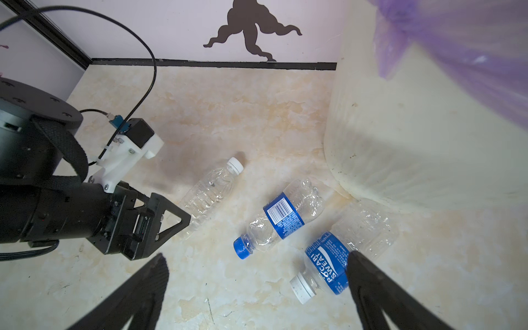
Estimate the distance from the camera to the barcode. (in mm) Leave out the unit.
282
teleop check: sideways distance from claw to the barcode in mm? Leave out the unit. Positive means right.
38
